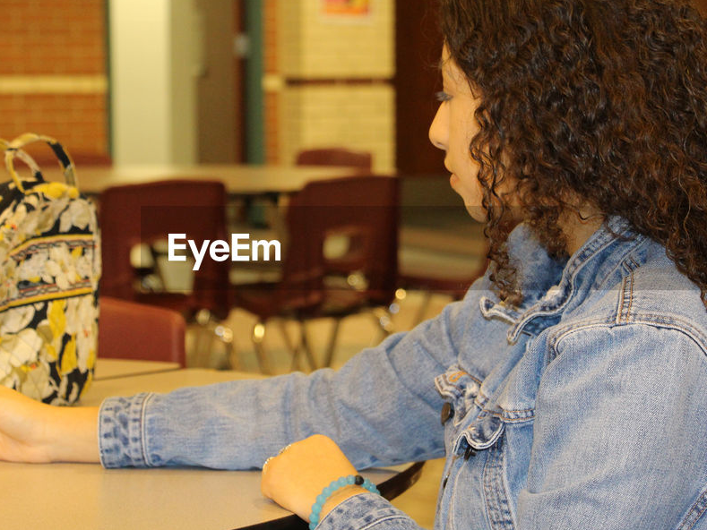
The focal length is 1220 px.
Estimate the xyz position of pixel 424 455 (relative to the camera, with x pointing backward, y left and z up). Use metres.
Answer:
(-1.41, -0.08, -0.22)

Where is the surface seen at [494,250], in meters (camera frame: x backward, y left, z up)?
(-1.25, -0.14, 0.02)

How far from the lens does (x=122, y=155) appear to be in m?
8.84

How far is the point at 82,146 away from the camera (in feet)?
28.2

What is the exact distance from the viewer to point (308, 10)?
8.57m

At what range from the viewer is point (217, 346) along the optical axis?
17.4 feet

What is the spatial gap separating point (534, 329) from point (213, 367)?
3.79 metres

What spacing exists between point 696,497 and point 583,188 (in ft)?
0.86

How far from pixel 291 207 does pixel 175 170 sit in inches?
55.4

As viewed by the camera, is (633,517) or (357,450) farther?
(357,450)

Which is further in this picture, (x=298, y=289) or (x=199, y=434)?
(x=298, y=289)

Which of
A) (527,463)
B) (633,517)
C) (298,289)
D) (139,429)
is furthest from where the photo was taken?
(298,289)

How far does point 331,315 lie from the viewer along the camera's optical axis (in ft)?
13.2

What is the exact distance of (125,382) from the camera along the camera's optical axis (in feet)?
5.83

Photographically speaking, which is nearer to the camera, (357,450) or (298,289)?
(357,450)

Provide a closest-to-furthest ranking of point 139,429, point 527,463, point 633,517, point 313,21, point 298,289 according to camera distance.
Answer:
1. point 633,517
2. point 527,463
3. point 139,429
4. point 298,289
5. point 313,21

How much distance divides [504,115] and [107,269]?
8.61 feet

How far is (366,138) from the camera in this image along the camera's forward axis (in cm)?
882

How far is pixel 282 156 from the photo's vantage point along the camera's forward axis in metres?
8.90

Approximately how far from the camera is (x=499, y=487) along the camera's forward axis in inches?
42.7

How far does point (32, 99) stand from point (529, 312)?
7.76 meters

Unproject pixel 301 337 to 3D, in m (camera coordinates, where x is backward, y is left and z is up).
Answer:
(-4.49, 0.19, -0.27)

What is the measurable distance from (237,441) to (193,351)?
10.9ft
